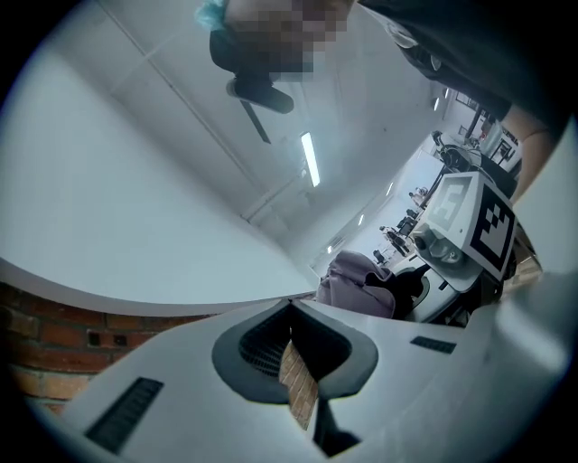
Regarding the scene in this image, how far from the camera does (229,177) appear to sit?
1.840 metres

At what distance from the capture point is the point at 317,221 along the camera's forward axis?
3.594 meters

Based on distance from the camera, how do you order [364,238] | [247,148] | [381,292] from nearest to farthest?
[381,292], [247,148], [364,238]

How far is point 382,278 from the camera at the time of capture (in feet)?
0.359

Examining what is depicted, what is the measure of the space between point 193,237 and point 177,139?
140.0 cm

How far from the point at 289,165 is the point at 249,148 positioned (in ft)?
2.645

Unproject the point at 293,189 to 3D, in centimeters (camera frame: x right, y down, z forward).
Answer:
(7.8, -87.1, 266.3)

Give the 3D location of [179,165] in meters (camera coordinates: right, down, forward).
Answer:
(-1.181, -0.719, 1.145)

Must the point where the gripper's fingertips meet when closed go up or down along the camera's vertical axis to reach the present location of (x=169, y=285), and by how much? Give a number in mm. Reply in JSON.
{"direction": "down", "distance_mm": 107}

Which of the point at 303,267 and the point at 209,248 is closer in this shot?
the point at 209,248

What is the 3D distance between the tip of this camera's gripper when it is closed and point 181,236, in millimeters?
668

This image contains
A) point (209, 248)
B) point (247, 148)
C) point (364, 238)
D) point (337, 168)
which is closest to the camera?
point (209, 248)

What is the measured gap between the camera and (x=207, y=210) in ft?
3.462

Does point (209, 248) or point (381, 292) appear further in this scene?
point (209, 248)

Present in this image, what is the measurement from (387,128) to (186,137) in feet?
16.084

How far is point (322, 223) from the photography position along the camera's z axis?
3.561 meters

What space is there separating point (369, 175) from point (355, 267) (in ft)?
14.514

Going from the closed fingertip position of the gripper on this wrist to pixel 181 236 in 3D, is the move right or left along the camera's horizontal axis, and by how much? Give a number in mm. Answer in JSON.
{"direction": "left", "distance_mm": 510}

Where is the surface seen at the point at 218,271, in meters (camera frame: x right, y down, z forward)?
(-0.344, 0.189, 0.604)

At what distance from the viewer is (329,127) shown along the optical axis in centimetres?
216.3

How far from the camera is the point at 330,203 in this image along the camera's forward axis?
363.2 centimetres

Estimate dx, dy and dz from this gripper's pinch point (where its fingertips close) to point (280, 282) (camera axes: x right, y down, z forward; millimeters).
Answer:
(-94, 438, 1185)

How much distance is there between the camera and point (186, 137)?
115.6 cm

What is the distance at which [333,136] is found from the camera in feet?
7.790

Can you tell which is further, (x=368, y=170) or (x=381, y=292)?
(x=368, y=170)

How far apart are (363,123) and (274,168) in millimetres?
2554

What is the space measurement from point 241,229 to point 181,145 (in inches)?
49.35
